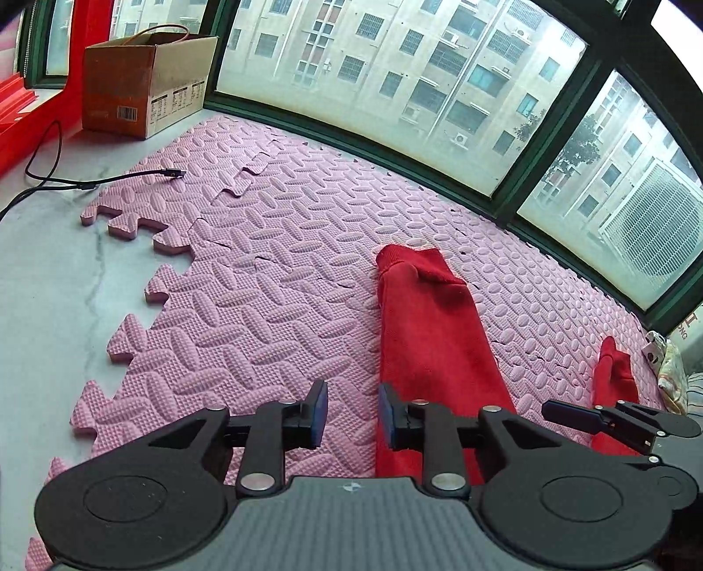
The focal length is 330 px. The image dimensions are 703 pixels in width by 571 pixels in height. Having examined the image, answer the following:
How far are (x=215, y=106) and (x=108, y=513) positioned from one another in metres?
0.604

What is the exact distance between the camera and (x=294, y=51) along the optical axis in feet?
1.374

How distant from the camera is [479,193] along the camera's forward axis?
1.836 ft

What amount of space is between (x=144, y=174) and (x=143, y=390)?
0.229 metres

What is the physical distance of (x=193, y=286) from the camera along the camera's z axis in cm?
22.5

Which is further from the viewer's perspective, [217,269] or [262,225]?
[262,225]

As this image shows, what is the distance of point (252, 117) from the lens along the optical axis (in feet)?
1.535

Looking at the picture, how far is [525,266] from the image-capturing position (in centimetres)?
46.1

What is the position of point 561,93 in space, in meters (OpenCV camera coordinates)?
(0.352, -0.365, 0.377)

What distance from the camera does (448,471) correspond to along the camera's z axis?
0.063 m

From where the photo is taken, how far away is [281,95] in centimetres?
48.2

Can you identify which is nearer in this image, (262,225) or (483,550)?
(483,550)

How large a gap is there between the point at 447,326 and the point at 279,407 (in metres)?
0.201

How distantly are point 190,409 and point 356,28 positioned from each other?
1.847 ft

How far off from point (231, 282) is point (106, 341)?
10.7 cm

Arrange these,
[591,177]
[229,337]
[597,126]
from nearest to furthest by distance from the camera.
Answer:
[229,337] < [597,126] < [591,177]

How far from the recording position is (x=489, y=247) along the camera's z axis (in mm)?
450

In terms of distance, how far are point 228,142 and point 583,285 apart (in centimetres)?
68.6

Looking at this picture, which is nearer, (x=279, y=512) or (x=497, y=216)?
(x=279, y=512)

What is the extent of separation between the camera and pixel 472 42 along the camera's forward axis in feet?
1.194

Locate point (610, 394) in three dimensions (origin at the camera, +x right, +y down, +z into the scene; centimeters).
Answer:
(32.8, 10.9, 31.3)

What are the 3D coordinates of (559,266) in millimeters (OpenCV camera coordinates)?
(408, -85, 551)

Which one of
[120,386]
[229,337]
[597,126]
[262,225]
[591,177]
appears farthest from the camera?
[591,177]
